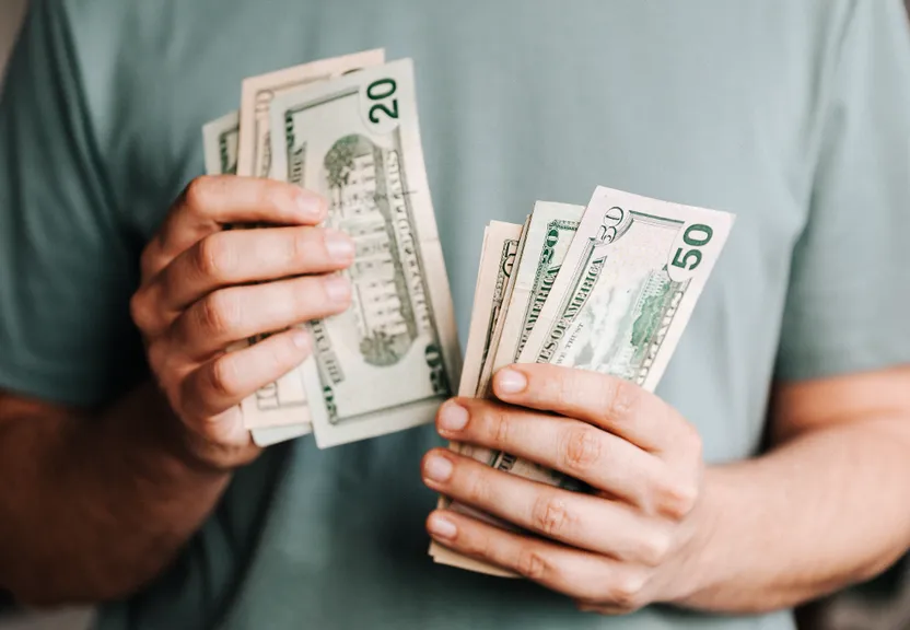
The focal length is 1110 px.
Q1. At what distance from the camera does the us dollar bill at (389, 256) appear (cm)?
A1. 46.8 cm

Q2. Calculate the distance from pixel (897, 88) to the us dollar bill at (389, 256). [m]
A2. 0.234 m

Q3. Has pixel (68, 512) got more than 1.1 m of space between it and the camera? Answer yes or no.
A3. No

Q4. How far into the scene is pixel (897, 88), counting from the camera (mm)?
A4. 485 mm

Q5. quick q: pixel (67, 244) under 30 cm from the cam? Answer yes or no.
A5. No

